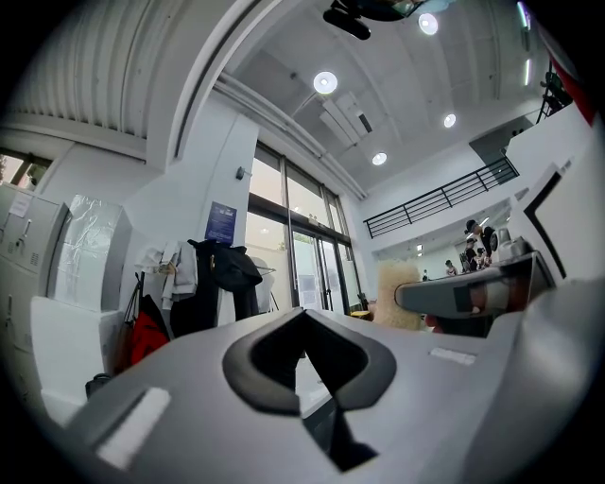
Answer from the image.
From where the camera stands, is the spot at x=418, y=155 or the spot at x=266, y=303 closer? the spot at x=266, y=303
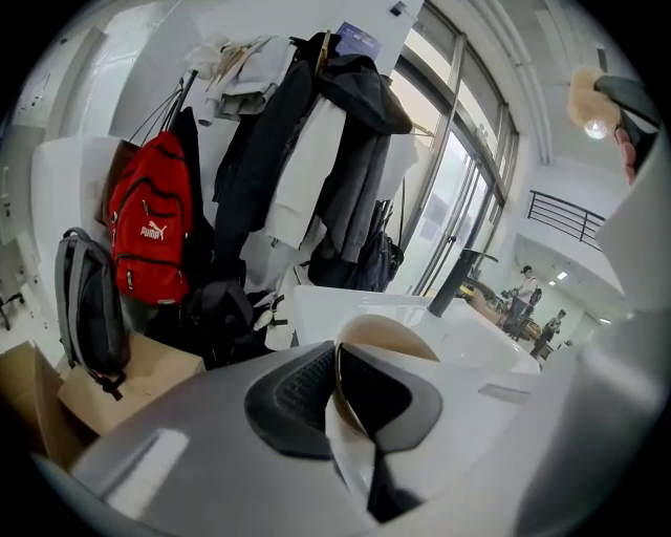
From where the camera stands, is the spot at x=216, y=155 or the spot at x=450, y=155 closer? the spot at x=216, y=155
